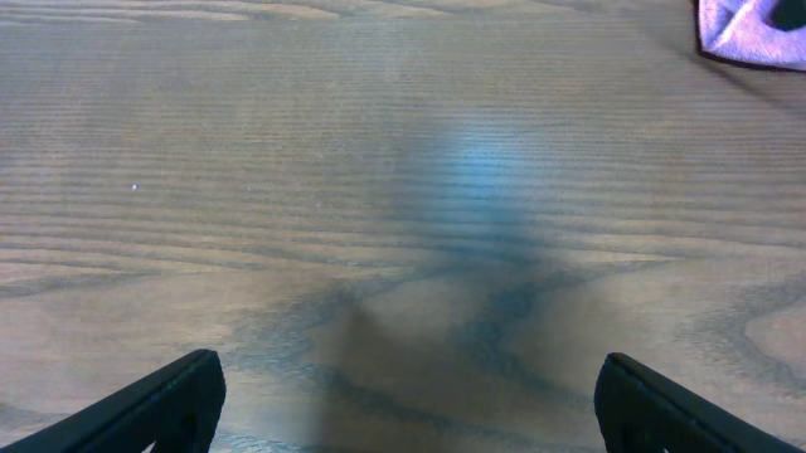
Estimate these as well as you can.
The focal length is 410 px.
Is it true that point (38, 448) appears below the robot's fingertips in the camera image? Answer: Yes.
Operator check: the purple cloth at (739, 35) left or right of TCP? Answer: Right.
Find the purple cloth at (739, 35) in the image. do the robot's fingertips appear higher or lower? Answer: Lower.
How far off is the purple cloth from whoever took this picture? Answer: 25.2 centimeters.
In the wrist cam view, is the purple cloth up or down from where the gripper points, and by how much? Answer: Up by 6.9 centimeters.
